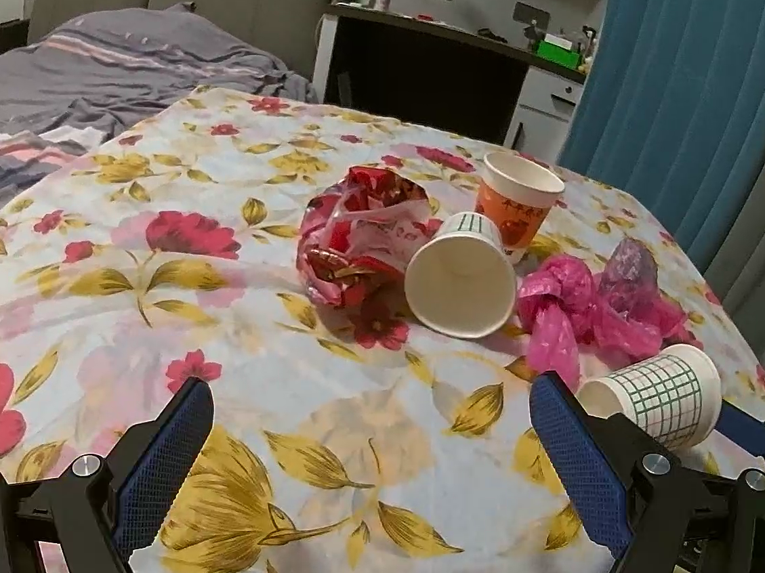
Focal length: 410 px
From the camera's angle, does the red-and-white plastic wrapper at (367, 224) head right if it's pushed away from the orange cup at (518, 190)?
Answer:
no
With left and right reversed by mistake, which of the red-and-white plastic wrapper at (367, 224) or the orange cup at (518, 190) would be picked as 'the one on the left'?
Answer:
the orange cup
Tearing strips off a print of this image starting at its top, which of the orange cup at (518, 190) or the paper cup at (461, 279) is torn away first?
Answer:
the orange cup
